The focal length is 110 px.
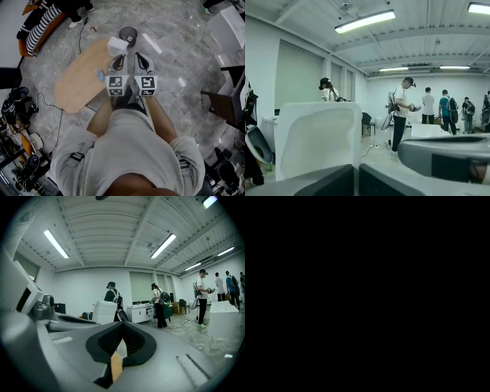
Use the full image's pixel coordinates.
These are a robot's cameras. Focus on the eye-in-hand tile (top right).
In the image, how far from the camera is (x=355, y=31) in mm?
2495

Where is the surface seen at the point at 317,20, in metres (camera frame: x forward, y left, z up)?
(1.960, 0.966, 1.586)

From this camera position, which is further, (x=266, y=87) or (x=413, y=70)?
(x=413, y=70)

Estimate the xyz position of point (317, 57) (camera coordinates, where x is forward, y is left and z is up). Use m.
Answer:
(2.929, 1.377, 1.161)

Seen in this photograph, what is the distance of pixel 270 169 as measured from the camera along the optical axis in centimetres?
115.4

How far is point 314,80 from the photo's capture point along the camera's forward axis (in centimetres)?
285.7

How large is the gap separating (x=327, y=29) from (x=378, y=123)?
3958 mm

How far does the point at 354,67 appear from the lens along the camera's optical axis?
4.481 meters

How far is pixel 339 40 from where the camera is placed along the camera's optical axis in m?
2.819

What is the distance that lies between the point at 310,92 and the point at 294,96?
0.487 metres

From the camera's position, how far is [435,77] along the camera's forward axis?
14.571 ft

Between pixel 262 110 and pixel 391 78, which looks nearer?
pixel 262 110

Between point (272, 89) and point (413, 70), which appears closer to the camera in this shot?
point (272, 89)

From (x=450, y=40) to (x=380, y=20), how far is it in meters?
2.236

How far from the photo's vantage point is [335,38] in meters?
2.698

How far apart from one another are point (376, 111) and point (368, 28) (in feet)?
11.465

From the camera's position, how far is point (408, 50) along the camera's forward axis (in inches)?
135.93
